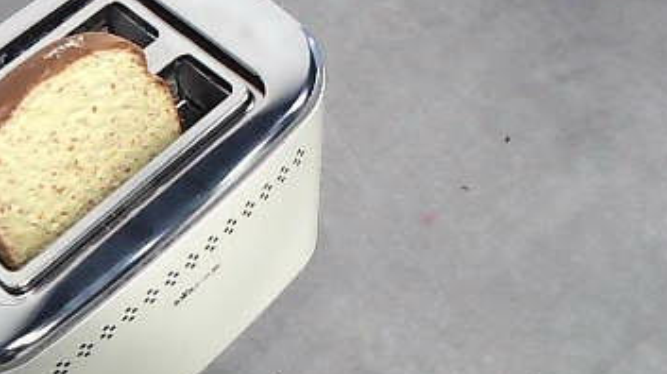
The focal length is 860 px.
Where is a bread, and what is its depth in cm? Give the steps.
Position in the image: (80, 116)
Edges: (6, 76), (105, 195)
Size in pixels = √((105 − 6)² + (195 − 76)²) = 155 px
Physical size ≈ 7.0 cm
Depth = focal length × physical size / size in pixels = 860 × 7.0 / 155 = 38.8 cm
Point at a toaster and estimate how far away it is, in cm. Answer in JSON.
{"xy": [59, 352], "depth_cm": 38.2}
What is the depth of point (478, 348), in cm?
54.5
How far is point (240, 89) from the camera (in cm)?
41.7
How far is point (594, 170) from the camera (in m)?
0.60
